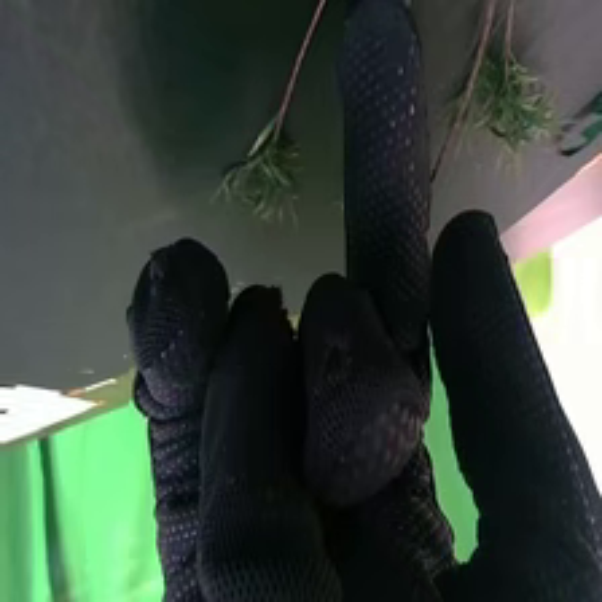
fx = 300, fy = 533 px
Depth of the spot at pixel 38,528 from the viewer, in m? approximately 1.056 m
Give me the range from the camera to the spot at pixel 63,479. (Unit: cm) approximately 108.1 cm
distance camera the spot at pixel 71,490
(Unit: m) approximately 1.080 m
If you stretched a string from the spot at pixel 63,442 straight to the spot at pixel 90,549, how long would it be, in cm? approximately 23.9 cm
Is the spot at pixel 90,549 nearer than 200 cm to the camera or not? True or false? true
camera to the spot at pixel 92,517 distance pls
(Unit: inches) approximately 42.3 in
